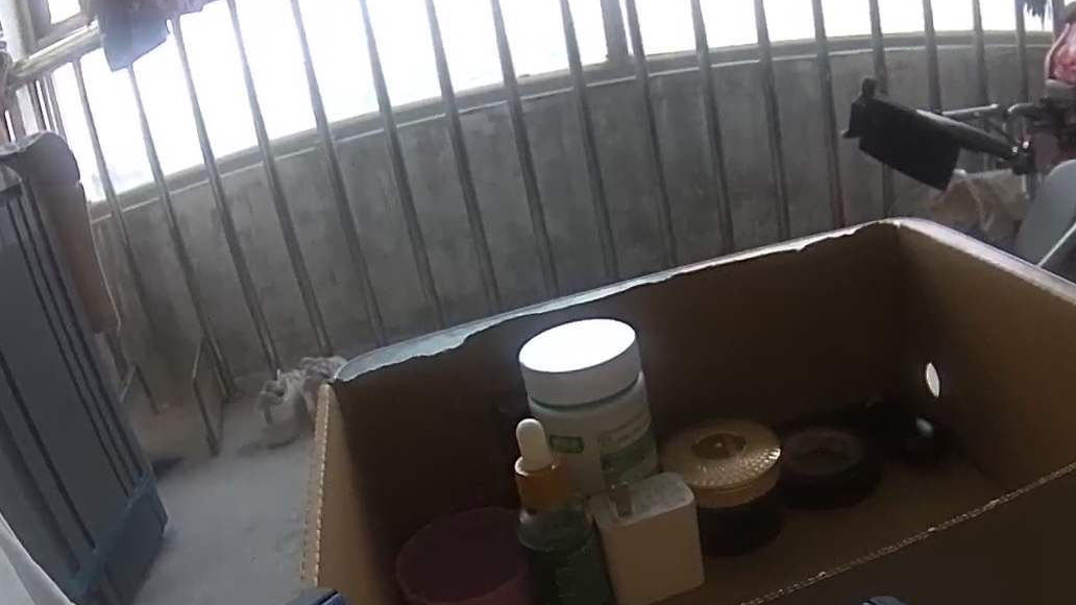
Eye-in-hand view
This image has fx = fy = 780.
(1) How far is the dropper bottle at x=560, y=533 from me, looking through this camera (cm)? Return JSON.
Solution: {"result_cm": 36.3}
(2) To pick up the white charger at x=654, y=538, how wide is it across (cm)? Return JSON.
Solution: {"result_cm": 4.8}
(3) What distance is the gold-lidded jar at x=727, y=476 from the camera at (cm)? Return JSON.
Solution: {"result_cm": 39.6}
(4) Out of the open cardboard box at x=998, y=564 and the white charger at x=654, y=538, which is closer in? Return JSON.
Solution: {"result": "open cardboard box"}
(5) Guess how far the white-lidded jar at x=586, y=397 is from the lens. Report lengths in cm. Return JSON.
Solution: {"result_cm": 37.0}
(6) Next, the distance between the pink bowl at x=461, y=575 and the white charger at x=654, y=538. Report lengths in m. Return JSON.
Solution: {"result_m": 0.107}
